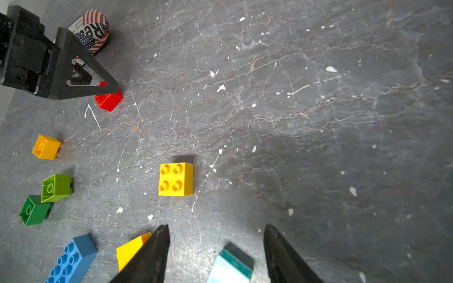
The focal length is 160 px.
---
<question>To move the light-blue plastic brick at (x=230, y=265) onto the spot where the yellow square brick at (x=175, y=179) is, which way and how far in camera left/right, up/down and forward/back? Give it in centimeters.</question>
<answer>Left: 5.5 cm, up: 6.3 cm and forward: 3.0 cm</answer>
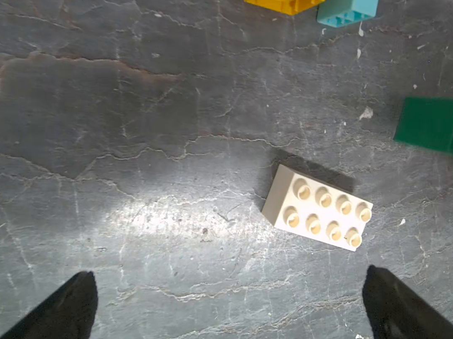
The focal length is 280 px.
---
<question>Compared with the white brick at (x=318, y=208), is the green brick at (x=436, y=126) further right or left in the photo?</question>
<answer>Right</answer>
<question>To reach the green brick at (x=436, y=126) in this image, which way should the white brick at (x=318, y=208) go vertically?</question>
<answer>Up</answer>
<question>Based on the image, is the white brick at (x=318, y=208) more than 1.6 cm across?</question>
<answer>Yes</answer>
